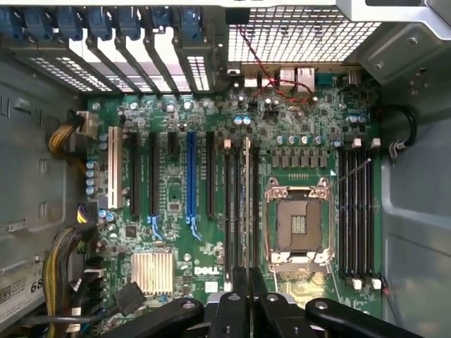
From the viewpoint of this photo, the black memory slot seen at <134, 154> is 29 centimetres away.
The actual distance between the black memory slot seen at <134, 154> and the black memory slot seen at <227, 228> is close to 13 centimetres.
